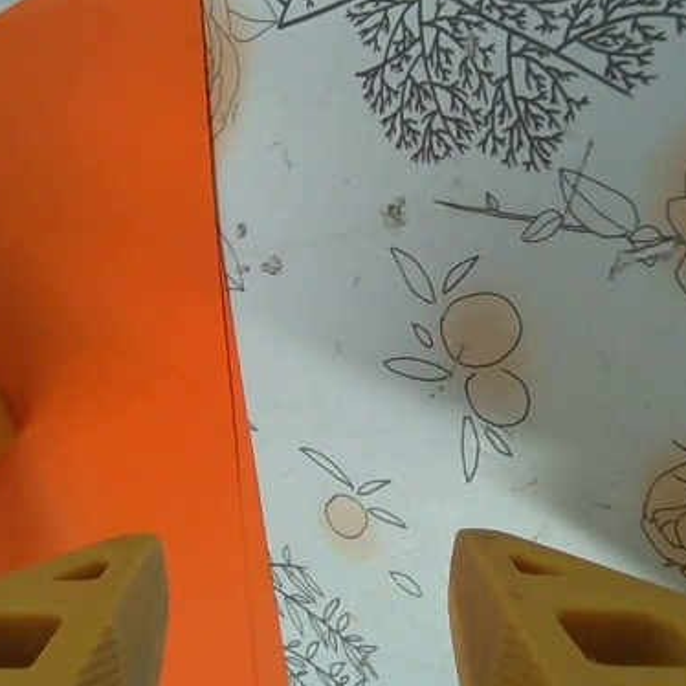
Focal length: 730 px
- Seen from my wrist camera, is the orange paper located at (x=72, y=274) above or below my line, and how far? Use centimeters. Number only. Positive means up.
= +0.9
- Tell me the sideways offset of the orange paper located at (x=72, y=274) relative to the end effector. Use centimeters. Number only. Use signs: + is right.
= -5.1
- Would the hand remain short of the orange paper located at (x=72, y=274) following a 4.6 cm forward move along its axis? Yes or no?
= Yes.
